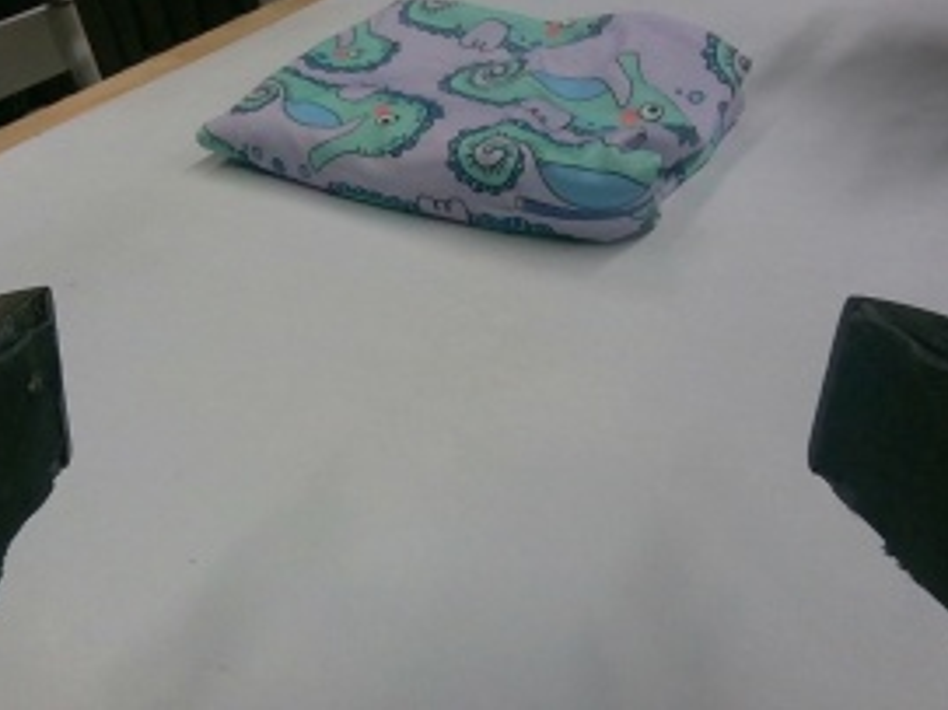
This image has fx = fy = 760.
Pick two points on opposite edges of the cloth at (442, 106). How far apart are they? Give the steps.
Real size ≈ 21.4 cm
Opposite edges: (256, 86), (722, 138)
Size in the image = √((722 − 256)² + (138 − 86)²) = 469 px
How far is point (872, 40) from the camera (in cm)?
39.4
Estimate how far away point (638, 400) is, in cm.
21.9
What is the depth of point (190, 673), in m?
0.173
